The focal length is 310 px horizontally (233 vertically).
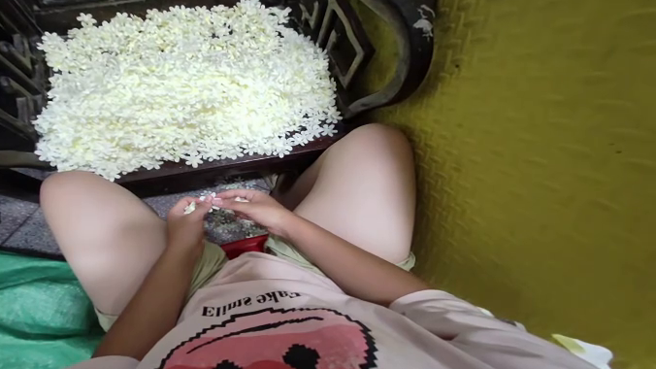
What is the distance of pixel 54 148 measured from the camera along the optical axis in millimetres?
423

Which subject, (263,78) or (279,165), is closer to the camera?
(263,78)

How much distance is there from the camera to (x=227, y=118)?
0.511m

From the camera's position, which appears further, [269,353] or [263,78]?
[263,78]

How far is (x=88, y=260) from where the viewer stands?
0.321m

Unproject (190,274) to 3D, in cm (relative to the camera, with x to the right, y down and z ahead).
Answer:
(-17.4, 15.4, 36.1)

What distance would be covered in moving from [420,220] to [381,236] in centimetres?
12.5

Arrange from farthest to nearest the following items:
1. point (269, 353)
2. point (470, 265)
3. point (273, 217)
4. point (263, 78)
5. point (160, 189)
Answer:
point (160, 189)
point (263, 78)
point (470, 265)
point (273, 217)
point (269, 353)

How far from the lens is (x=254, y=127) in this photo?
0.536 m

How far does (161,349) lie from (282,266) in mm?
176

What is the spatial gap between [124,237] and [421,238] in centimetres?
46.6

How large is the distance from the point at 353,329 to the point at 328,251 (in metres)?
0.148

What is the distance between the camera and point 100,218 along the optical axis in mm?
334

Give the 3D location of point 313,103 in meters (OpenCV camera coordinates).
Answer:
(-0.031, -0.210, 0.624)

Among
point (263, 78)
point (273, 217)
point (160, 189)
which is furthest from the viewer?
point (160, 189)

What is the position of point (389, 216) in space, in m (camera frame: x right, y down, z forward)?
(0.081, 0.060, 0.466)

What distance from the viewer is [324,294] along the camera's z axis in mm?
350

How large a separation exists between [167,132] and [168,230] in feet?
0.738

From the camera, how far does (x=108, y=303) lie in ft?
1.063

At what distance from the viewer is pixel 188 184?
80.2 centimetres

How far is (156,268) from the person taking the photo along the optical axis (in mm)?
327

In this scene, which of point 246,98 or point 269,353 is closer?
point 269,353

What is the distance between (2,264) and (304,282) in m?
0.576
